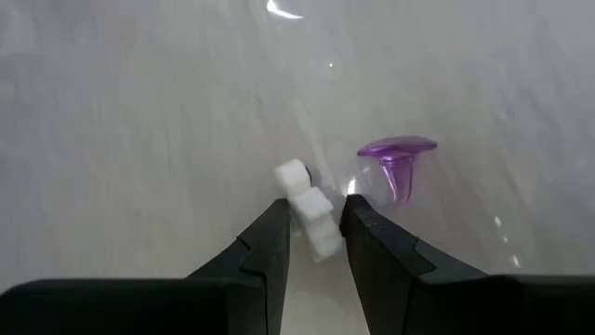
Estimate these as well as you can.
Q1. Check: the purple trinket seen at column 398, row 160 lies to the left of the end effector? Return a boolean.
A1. false

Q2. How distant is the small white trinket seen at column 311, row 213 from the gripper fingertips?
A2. approx. 0.6 inches

